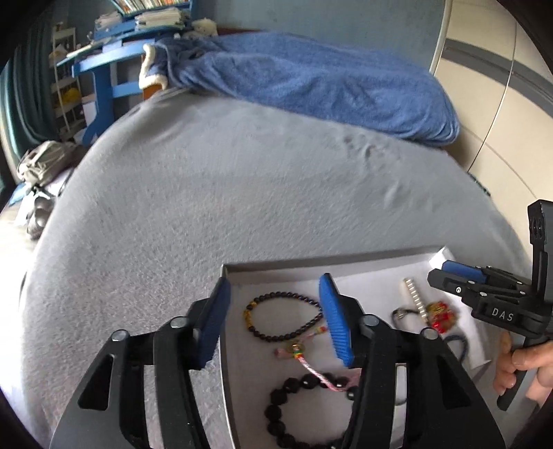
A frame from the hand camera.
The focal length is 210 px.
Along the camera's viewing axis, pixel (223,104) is fifty-eight centimetres out.
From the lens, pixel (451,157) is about seventy-four centimetres away.
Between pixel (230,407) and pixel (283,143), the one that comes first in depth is pixel (230,407).
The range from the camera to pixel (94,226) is twenty centimetres.
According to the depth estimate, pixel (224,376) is eleven centimetres from the camera.
